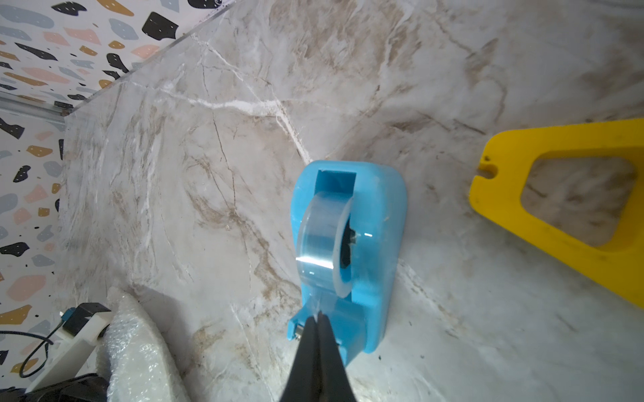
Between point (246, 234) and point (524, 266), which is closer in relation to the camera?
point (524, 266)

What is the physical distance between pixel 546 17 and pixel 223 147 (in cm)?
24.0

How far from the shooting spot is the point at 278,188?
0.187 m

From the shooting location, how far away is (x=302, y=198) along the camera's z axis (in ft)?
0.402

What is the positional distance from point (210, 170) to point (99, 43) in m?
0.319

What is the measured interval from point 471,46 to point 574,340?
13.8cm

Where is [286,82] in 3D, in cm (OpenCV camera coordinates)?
(-2.6, -9.1, 18.8)

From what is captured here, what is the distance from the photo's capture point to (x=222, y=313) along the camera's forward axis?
21.5 centimetres

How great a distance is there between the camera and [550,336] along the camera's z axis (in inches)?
3.94

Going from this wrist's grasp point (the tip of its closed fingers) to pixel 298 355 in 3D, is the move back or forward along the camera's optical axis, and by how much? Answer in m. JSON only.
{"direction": "back", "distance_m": 0.023}

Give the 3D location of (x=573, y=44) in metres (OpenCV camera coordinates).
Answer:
(0.115, -0.065, 0.101)

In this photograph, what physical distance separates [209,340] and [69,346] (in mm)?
206

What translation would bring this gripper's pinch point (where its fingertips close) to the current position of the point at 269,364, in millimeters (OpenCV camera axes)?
(-39, 74, 86)

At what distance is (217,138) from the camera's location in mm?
233

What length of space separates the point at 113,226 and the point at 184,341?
24.4 cm

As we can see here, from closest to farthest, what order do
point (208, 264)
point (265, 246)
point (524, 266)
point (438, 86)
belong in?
point (524, 266), point (438, 86), point (265, 246), point (208, 264)

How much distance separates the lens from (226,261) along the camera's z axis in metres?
0.217

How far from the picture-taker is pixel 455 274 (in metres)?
0.120

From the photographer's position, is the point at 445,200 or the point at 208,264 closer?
the point at 445,200

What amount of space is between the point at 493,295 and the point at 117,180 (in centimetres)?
49.2

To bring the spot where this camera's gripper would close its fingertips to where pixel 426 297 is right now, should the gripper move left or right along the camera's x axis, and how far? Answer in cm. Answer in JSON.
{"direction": "right", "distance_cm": 6.0}

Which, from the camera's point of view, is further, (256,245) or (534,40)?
(256,245)

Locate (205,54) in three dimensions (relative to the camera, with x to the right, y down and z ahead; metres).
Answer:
(-0.126, -0.153, 0.254)

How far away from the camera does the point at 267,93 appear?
0.200m

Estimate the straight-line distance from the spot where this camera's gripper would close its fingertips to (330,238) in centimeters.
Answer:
3.5

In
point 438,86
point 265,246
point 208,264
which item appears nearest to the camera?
point 438,86

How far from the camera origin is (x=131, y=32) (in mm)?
325
